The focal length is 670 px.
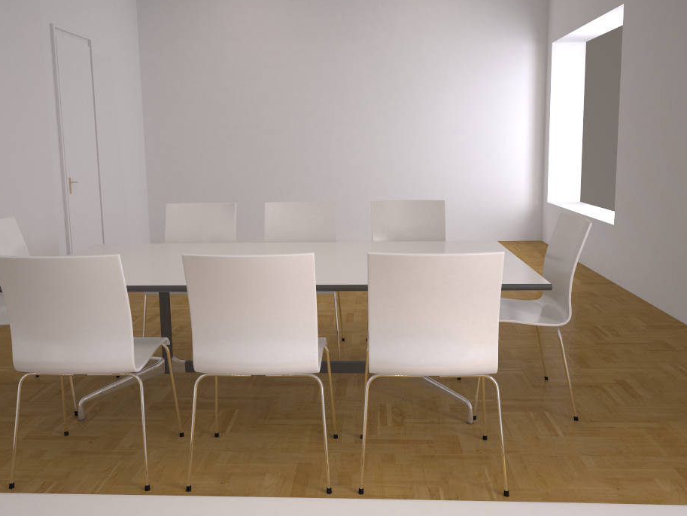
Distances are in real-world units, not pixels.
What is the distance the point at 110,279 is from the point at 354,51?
6.65 m

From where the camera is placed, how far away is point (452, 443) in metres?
2.95

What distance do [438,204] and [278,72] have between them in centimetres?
485

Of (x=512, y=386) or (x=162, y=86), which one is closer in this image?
(x=512, y=386)

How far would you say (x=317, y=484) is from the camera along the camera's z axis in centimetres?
260

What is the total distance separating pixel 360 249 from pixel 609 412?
58.5 inches

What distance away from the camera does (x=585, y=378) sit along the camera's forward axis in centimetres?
372

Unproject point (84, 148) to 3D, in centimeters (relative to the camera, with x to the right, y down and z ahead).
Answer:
(-268, -113, 683)

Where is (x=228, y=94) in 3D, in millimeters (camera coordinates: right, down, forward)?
(-1492, -2115, 8562)

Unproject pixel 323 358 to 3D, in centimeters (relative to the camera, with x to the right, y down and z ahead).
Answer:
(-12, 61, 411)

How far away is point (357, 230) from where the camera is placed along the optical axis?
28.9 ft

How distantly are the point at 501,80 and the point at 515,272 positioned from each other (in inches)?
236

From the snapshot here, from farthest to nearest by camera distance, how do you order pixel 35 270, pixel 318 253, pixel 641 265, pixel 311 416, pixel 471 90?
1. pixel 471 90
2. pixel 641 265
3. pixel 318 253
4. pixel 311 416
5. pixel 35 270

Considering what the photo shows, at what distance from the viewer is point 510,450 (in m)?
2.88

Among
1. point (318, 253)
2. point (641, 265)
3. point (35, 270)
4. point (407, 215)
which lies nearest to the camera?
point (35, 270)

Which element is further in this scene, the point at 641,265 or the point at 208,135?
the point at 208,135

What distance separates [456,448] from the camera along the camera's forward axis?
2.90 meters

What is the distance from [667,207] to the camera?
5.02 metres

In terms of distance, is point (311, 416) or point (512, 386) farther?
point (512, 386)

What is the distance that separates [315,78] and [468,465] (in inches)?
260

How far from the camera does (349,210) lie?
876 centimetres

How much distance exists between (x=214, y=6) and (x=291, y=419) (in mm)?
6666

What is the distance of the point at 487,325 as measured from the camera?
2433 millimetres
